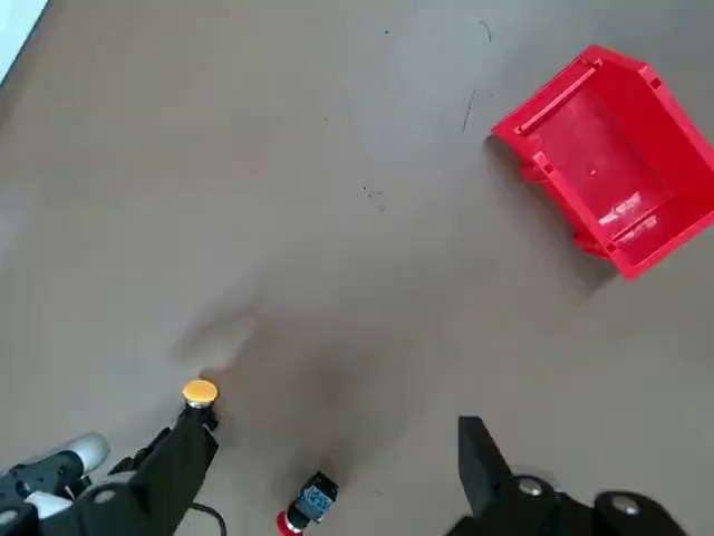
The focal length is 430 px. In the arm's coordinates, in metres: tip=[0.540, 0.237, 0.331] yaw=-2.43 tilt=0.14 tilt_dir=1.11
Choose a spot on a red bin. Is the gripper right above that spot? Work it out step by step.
Red bin: pixel (604, 136)
Going straight down, the gripper lands at: (389, 270)
Gap right in the image ≈ 0.208 m
Gap up in the image ≈ 0.134 m
Image right, in the arm's axes = (cos(yaw), sin(yaw)) = (cos(-2.43), sin(-2.43)) = (-0.757, -0.653)
Image up, in the arm's axes = (-sin(yaw), cos(yaw)) = (0.653, -0.757)
Move = gap right · image right + gap up · image up = 0.208 · (-0.757, -0.653) + 0.134 · (0.653, -0.757) = (-0.070, -0.237) m
Goal = tip + move = (0.540, 0.237) + (-0.070, -0.237) = (0.470, 0.000) m
Length of the move = √((-0.070)² + (-0.237)²) = 0.247 m
Lined up (within 0.02 m)? 0.247 ≥ 0.02, so no
